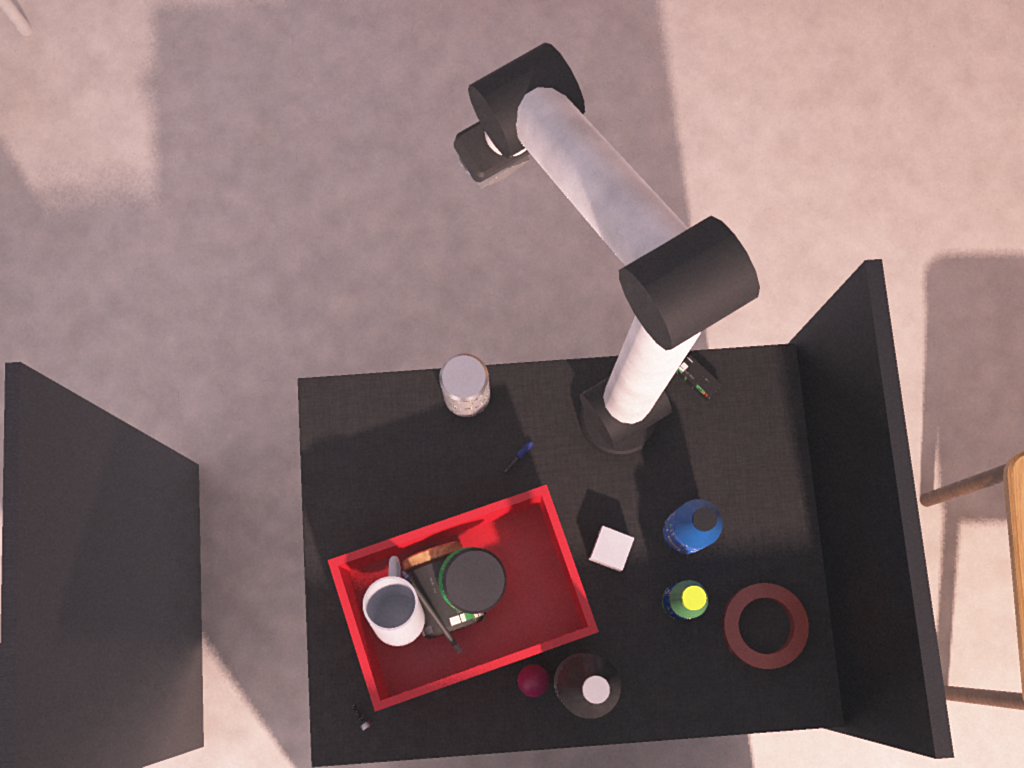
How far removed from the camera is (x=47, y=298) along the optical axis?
253.0 cm

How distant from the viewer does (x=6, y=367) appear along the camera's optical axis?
1558 mm

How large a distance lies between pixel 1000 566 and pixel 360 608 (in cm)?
142.4

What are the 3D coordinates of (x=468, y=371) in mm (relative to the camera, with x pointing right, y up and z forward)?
(-58, 17, 1599)

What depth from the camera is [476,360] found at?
1602 mm

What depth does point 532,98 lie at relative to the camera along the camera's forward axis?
119.4cm

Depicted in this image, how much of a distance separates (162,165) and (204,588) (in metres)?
0.916

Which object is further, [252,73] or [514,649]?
[252,73]

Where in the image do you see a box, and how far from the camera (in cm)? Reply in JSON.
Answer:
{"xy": [698, 377], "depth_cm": 170.0}

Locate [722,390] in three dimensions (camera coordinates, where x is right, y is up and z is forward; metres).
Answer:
(0.302, -0.009, 1.719)

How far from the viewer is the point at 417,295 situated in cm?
253.2

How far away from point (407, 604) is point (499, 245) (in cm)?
114.9

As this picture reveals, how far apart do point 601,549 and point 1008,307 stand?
135.2 centimetres

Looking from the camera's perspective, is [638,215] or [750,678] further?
[750,678]

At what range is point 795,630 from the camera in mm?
1624

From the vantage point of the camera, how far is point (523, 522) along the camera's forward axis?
1.675 metres

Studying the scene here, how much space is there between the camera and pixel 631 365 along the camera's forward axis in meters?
1.283

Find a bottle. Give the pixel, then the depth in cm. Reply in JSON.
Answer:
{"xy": [587, 685], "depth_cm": 133.9}

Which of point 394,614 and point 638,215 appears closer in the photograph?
point 638,215
